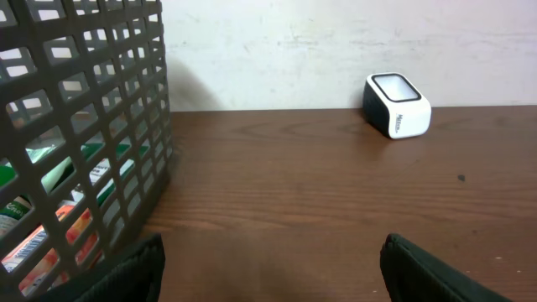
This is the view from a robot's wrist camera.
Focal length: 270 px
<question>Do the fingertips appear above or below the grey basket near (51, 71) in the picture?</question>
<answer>below</answer>
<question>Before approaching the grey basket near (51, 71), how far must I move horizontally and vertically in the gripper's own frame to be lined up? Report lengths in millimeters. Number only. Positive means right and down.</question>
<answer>[-127, -44]</answer>
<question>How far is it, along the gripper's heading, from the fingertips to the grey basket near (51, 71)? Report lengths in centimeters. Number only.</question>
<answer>9.1</answer>
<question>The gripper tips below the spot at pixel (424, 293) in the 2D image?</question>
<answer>no</answer>
